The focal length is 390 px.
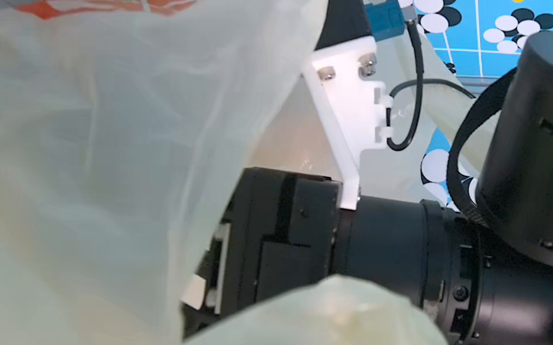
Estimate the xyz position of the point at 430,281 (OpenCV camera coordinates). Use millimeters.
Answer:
(57, 38, 133)

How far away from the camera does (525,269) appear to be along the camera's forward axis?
0.130 metres

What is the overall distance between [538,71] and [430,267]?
0.073 m

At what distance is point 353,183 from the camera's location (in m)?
0.144

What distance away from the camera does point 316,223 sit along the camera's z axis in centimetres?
11.8

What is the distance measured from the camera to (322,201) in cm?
11.8

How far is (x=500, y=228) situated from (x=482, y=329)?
0.126ft

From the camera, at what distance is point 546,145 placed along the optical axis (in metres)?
0.101

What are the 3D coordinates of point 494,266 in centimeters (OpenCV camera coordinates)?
(8.3, 3.4, 13.2)

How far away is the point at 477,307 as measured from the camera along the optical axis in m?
0.130

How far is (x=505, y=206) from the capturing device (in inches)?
4.84

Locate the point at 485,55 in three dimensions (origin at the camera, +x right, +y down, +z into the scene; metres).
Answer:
(0.434, -0.234, 0.742)

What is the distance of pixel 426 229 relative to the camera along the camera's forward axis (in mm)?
141

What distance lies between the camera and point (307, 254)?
4.64 inches
